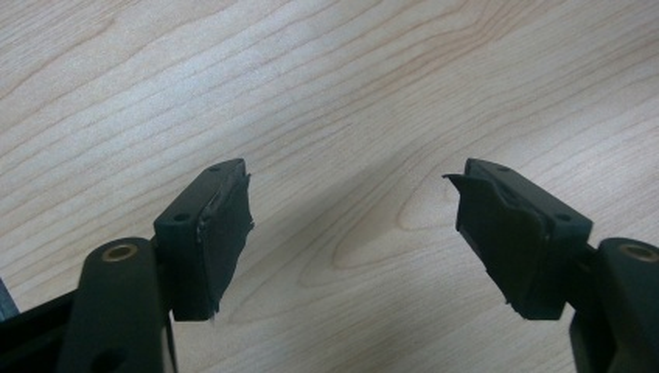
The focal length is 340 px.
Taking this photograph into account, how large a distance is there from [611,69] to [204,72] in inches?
6.66

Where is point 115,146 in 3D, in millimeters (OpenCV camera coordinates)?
(-86, -16, 136)

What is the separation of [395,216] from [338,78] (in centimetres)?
6.1

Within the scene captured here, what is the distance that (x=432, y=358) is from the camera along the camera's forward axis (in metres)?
0.136

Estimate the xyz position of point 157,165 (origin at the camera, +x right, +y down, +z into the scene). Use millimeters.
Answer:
(-69, -8, 136)

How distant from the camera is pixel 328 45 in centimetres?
13.8

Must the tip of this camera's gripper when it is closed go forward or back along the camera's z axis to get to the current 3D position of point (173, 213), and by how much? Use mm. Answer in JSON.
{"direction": "back", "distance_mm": 38}

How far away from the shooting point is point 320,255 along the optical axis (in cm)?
13.6

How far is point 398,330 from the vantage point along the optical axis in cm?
13.6

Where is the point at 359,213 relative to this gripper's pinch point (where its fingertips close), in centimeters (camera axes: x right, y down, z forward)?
(0.2, 0.5, 2.4)

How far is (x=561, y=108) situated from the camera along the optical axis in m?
0.139

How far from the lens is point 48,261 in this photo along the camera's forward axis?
0.443 feet

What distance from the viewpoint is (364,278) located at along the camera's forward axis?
13.6 cm

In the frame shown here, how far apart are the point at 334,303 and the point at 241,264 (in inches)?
1.61

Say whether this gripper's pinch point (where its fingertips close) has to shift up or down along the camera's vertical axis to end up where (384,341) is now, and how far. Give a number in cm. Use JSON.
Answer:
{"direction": "down", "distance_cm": 5.6}

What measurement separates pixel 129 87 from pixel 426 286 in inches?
5.74

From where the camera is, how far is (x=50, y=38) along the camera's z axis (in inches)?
5.38

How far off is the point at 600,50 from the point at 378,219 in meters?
0.117

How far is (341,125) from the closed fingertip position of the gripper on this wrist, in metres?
0.041

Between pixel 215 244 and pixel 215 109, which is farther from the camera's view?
pixel 215 109

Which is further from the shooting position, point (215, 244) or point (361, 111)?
point (361, 111)

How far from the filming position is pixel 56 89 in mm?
136

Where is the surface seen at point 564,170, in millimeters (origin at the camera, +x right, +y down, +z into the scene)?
(98, -7, 138)
